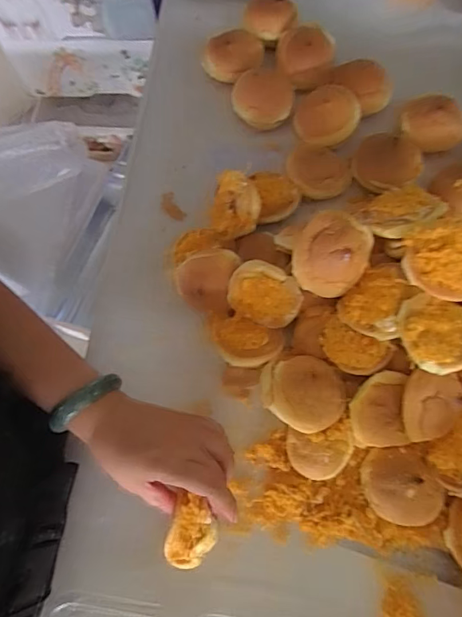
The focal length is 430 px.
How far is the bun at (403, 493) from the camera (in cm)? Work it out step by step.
Edges: (361, 488), (444, 488)
Actual span ≈ 7.9 cm
Span in the image = 444 - 361 = 83 px
Distance from the camera = focal length * actual span / span in the image = 430 * 7.9 / 83 = 40.9 cm
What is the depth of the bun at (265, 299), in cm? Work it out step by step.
Edges: (229, 280), (300, 308)
Actual span ≈ 8.3 cm
Span in the image = sqrt((300 - 229)^2 + (308 - 280)^2) = 76 px
Distance from the camera = focal length * actual span / span in the image = 430 * 8.3 / 76 = 47.0 cm
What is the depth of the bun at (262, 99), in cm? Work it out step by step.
Edges: (262, 67), (263, 131)
Actual span ≈ 8.8 cm
Span in the image = sqrt((263 - 262)^2 + (131 - 67)^2) = 64 px
Distance from the camera = focal length * actual span / span in the image = 430 * 8.8 / 64 = 59.1 cm
